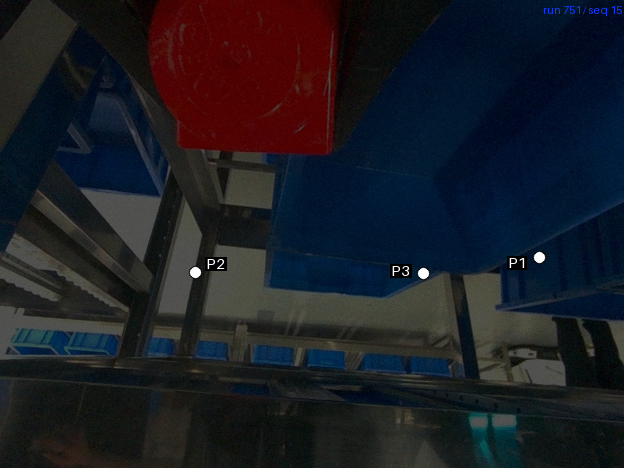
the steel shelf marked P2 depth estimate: 37 inches.
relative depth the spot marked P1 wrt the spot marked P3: 6 inches.
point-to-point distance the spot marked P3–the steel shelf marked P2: 21 inches.
